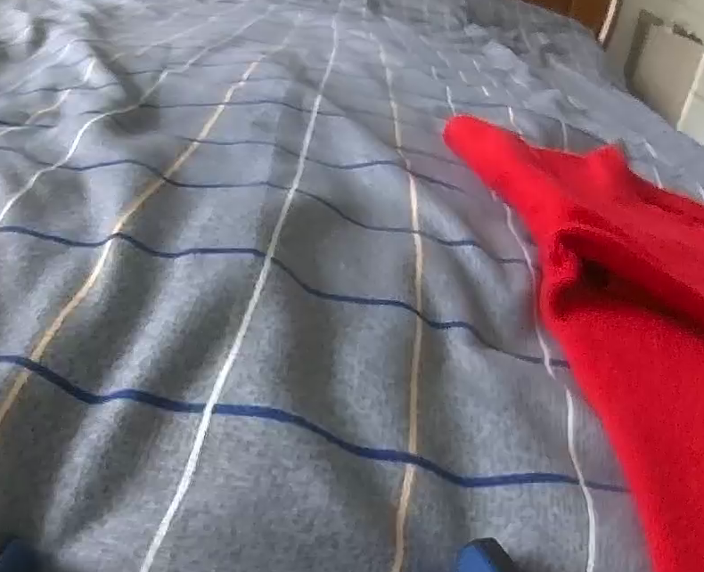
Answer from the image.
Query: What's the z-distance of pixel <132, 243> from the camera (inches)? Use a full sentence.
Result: From the viewpoint of this photo, pixel <132, 243> is 6.0 in away.
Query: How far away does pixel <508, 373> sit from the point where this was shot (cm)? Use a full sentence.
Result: Seen from the camera, pixel <508, 373> lies at a depth of 14.9 cm.
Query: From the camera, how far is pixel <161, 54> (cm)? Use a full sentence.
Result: In this image, the depth of pixel <161, 54> is roughly 37.5 cm.
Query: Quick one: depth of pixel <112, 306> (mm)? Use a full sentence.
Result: Measured from the camera, pixel <112, 306> is 130 mm away.
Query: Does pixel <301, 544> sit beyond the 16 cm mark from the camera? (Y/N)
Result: N
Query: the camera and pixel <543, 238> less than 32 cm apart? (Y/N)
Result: Y
